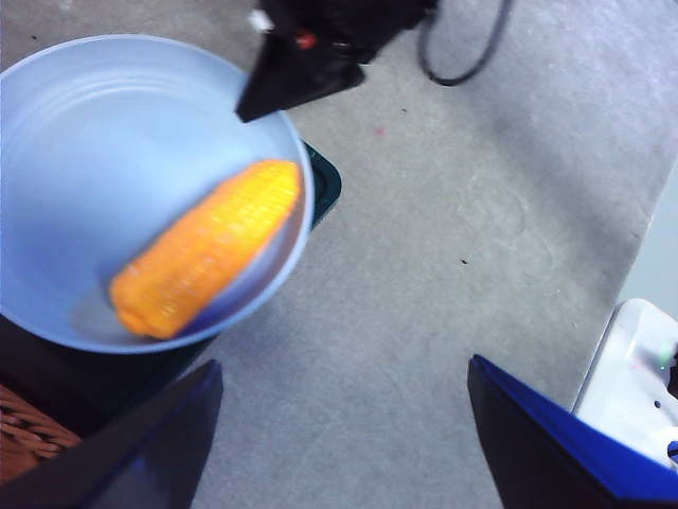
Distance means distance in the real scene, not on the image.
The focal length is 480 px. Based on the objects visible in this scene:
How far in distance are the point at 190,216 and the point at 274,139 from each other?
90 millimetres

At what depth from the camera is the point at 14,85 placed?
0.262 m

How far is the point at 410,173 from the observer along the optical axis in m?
0.416

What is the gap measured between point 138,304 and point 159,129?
12.4 cm

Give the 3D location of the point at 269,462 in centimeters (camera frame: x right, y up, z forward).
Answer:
(-4.8, -12.9, 30.0)

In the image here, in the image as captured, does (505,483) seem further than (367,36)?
No

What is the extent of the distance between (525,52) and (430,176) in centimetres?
21.1

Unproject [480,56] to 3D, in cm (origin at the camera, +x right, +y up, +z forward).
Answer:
(13.7, 20.3, 49.5)

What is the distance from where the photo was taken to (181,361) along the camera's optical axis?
301mm

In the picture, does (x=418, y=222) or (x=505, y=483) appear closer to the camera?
(x=505, y=483)

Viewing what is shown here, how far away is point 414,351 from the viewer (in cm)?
35.2

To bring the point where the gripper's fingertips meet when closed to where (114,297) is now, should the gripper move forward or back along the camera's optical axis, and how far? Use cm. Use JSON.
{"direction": "forward", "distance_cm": 14.4}

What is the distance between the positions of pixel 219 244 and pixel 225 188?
4.2 cm

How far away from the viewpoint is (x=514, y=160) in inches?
17.78

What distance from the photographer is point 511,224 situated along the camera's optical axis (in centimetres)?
42.1

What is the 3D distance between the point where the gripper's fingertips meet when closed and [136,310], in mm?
183

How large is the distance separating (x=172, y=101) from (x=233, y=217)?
100 mm

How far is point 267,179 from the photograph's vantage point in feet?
1.028

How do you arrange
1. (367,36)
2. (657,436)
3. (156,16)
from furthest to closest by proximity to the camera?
(156,16), (657,436), (367,36)

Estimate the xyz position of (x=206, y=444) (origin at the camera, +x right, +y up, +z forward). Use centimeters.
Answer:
(-3.2, -4.4, 11.1)

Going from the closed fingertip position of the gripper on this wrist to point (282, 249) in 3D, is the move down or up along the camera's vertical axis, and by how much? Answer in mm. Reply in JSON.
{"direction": "up", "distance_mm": 33}

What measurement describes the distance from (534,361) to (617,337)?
83mm

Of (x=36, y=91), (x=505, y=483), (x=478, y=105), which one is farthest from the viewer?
(x=478, y=105)

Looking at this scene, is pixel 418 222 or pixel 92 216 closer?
pixel 92 216

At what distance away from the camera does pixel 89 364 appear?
28.5cm

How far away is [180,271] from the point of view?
273 mm

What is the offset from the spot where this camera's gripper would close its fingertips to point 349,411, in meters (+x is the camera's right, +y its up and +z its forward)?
(0.000, -0.076, 0.201)
